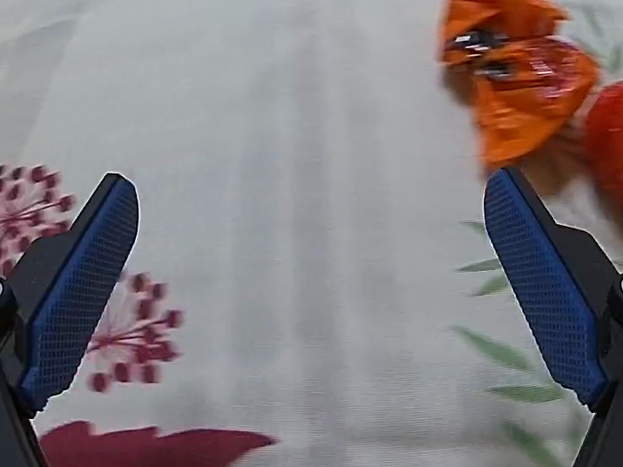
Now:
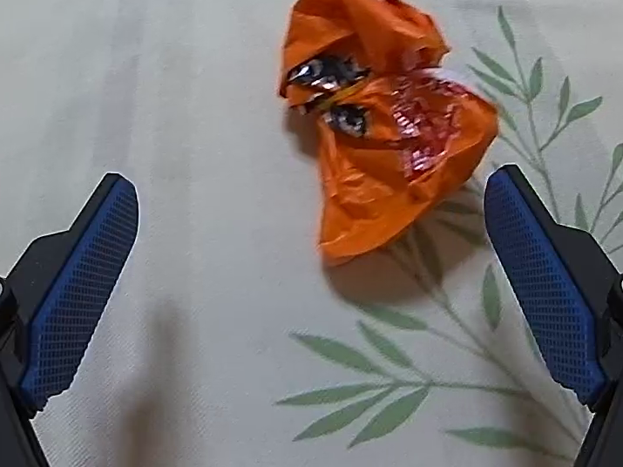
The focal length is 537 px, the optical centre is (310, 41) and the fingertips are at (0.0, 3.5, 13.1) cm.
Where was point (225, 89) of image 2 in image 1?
[387, 62]
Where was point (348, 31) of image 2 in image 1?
[496, 10]
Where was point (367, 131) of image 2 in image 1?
[513, 76]
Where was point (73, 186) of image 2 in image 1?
[278, 129]
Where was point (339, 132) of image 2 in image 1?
[491, 80]
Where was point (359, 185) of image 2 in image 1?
[508, 116]
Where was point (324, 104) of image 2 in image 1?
[479, 61]
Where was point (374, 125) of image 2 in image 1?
[518, 71]
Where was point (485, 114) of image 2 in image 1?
[593, 66]
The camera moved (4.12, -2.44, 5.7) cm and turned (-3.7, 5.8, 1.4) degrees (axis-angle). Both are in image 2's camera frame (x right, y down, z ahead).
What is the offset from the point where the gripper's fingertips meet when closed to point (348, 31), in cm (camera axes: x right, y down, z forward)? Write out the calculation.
Match in image 1: (496, 10)
Lens distortion: too large to triangulate
Depth by eye ≈ 15.4 cm
Right of the camera = (x - centre x) · depth / focal length = (348 - 310) · 15.4 / 537 = 1.1 cm
Down from the camera = (y - centre y) · depth / focal length = (31 - 41) · 15.4 / 537 = -0.3 cm
Offset = (right, down, depth) - fingertips = (1.1, -0.3, 15.4) - (0.0, 3.5, 13.1) = (1.1, -3.8, 2.3) cm
Between the fingers? no
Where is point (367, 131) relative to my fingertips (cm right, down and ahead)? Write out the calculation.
Match in image 1: (513, 76)
Lens distortion: small
Corrected for the turn = (513, 76) rotated by (3.7, -5.8, -1.4) degrees = (453, 37)
Disparity in y = 37 - 131 = -94 px
Pixels from centre = 37 - 41 = -4 px
Depth = (focal length · move down - pixels from centre · move ahead) / disparity = (537 · (-2.44) - (-4) · 5.7) / (-94) = (-1310.28 - (-22.8)) / (-94) = -1287.48 / (-94) = 13.7 cm
Right of the camera = (x - centre x) · depth / focal length = (367 - 310) · 13.7 / 537 = 1.5 cm
Down from the camera = (y - centre y) · depth / focal length = (131 - 41) · 13.7 / 537 = 2.3 cm
Offset = (right, down, depth) - fingertips = (1.5, 2.3, 13.7) - (0.0, 3.5, 13.1) = (1.5, -1.2, 0.6) cm
Between the fingers? maybe
